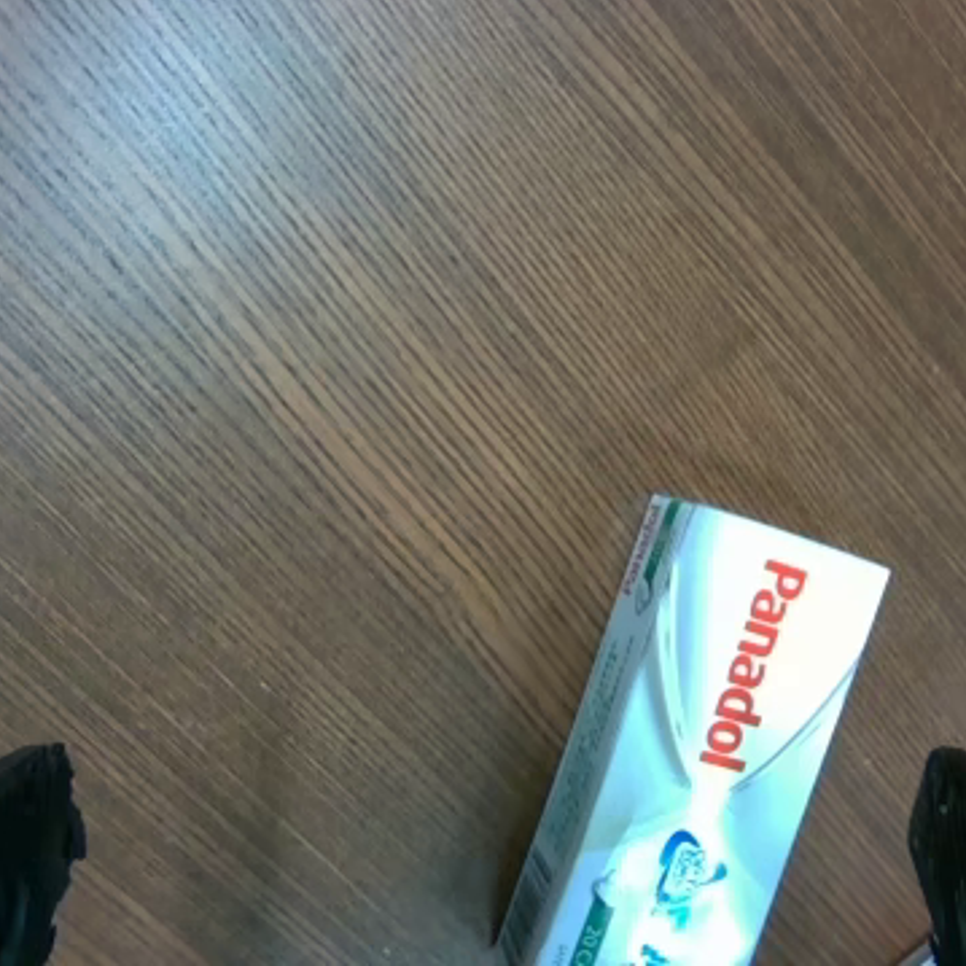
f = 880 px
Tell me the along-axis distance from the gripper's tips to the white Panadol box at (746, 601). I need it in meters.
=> About 0.089 meters, forward only.
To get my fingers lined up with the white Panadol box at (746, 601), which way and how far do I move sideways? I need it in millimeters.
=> About 54 millimeters to the right.
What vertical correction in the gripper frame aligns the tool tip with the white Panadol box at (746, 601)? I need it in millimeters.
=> The gripper should go 34 millimeters down.
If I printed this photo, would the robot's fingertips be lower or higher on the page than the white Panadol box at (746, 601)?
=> The robot's fingertips are lower in the photo.
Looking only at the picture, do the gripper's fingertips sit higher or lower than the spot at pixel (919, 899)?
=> The gripper's fingertips are higher in the picture.
